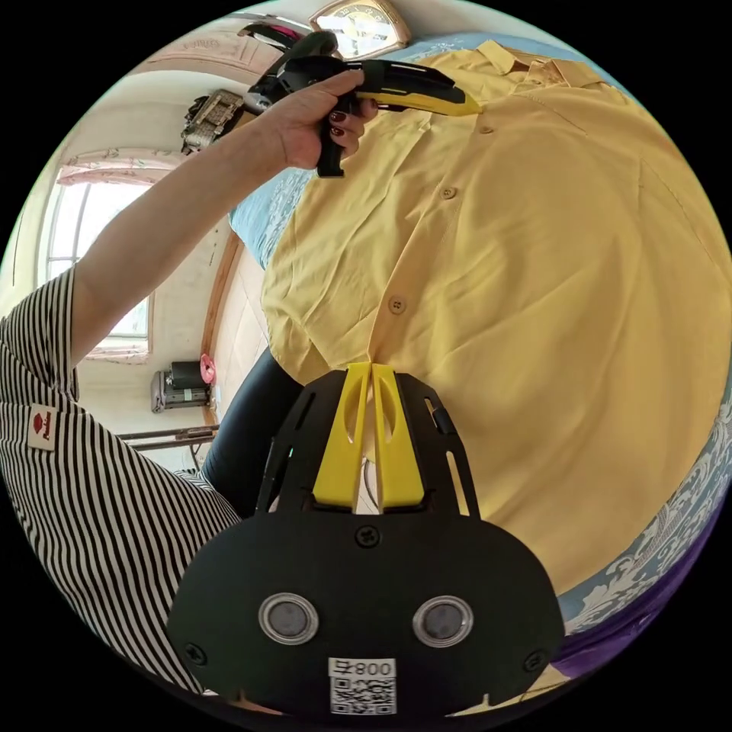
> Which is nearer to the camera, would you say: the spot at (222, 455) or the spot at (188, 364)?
the spot at (222, 455)
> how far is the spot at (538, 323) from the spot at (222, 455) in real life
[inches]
approx. 16.8in
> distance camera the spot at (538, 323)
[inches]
approx. 4.8in
